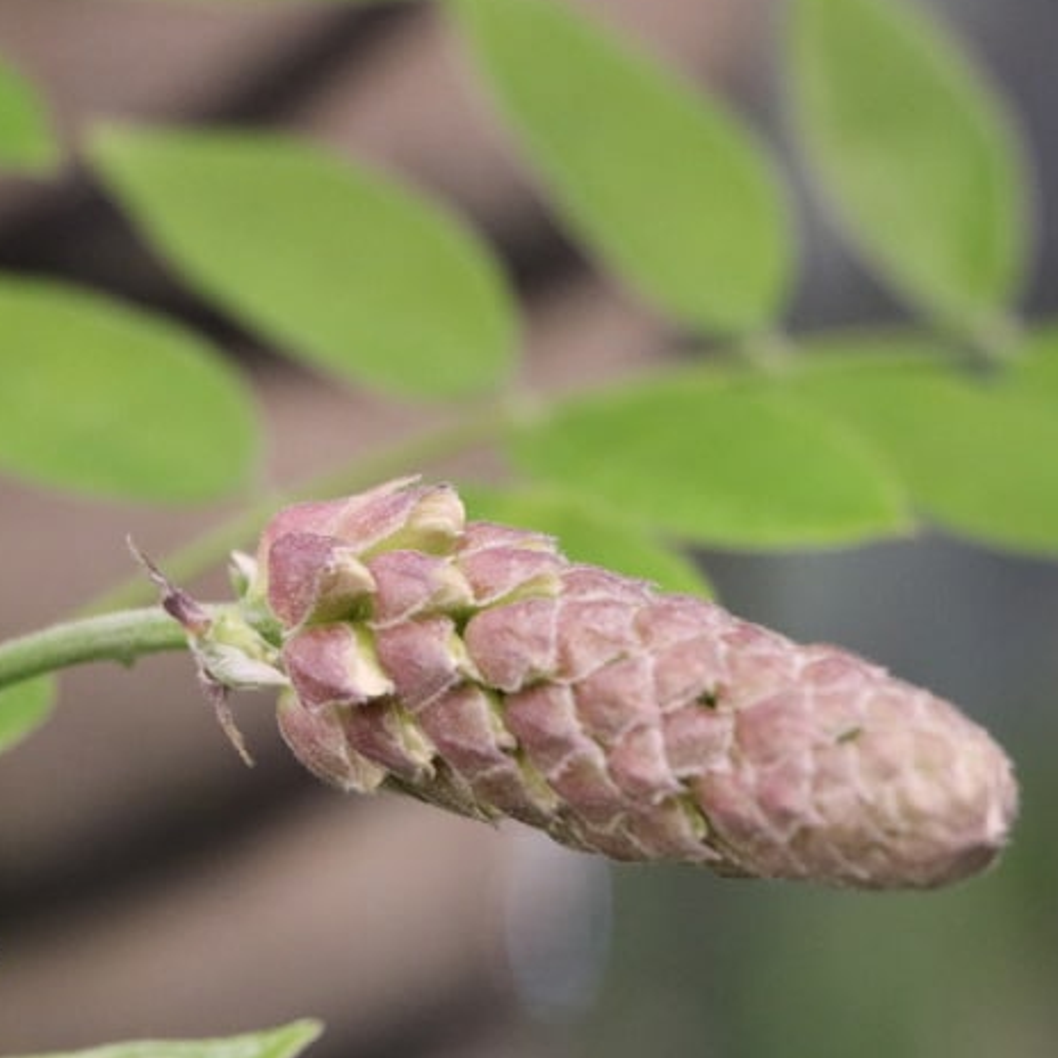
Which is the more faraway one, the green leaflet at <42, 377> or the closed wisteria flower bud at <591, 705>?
The green leaflet.
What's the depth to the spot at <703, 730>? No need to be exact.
Around 20 cm.
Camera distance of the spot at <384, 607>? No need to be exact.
Around 21 cm.
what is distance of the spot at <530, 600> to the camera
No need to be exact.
Around 21 cm.
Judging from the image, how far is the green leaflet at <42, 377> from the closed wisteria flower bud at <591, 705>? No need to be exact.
Around 13 cm.
